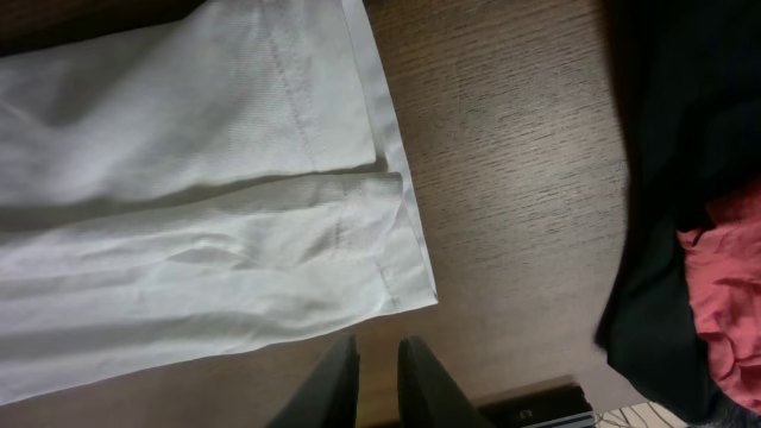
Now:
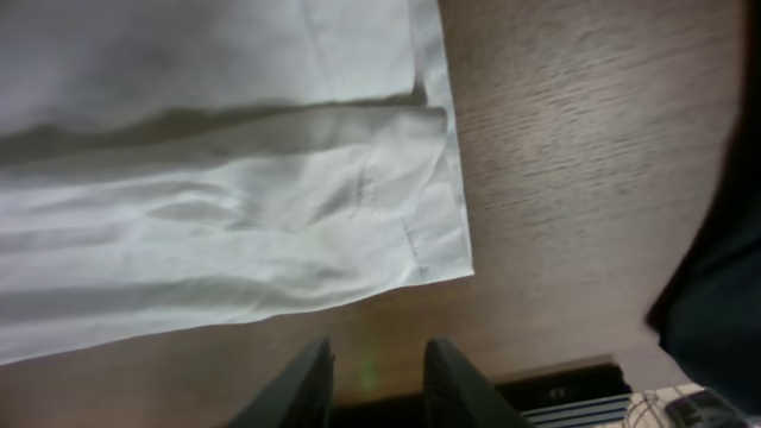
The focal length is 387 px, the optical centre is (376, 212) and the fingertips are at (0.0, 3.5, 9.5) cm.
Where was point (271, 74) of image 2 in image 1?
[269, 155]
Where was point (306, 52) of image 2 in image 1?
[296, 140]
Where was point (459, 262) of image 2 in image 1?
[424, 292]
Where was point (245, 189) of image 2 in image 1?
[248, 237]
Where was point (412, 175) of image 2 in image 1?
[378, 223]
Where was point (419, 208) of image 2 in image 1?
[386, 249]
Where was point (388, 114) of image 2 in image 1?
[357, 179]
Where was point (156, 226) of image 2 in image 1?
[171, 268]
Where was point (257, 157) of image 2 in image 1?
[257, 213]
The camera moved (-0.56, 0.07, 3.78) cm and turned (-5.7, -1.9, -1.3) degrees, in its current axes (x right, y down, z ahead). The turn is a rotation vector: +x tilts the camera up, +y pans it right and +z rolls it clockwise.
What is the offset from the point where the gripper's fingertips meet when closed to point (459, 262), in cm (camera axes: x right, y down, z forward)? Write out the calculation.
Same point in image 1: (424, 292)
Lens distortion: small
Without the rotation = (424, 292) rotated by (5.7, 1.9, 1.3) degrees = (435, 254)
Disparity in x = 435 − 459 = -24 px
Pixels from centre = 435 − 376 = 59 px
Depth = (focal length × move right − pixels from centre × move ahead) / disparity = (387 × (-0.56) − 59 × 3.78) / (-24) = (-216.72 − 223.02) / (-24) = -439.74 / (-24) = 18.3 cm
Right of the camera = (x − centre x) × depth / focal length = (459 − 376) × 18.3 / 387 = 3.9 cm
Down from the camera = (y − centre y) × depth / focal length = (262 − 212) × 18.3 / 387 = 2.4 cm
From the fingertips = (right, down, depth) − fingertips = (3.9, 2.4, 18.3) − (0.0, 3.5, 9.5) = (3.9, -1.1, 8.8) cm
Between the fingers? no
